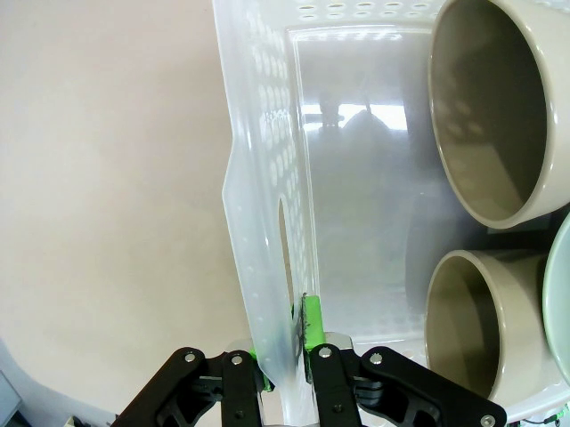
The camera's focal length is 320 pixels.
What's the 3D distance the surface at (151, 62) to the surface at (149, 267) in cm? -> Somewhere around 12.8 centimeters.
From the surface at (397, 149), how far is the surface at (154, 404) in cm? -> 16.1 centimeters
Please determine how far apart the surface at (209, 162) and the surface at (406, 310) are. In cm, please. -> 15.3 centimeters
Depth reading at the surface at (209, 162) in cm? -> Maybe 16.8 centimeters.
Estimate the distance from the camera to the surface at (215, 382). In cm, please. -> 9.4 centimeters from the camera.
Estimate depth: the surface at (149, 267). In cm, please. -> That's 20.1 centimeters.
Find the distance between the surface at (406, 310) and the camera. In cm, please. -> Roughly 19.6 centimeters from the viewpoint.
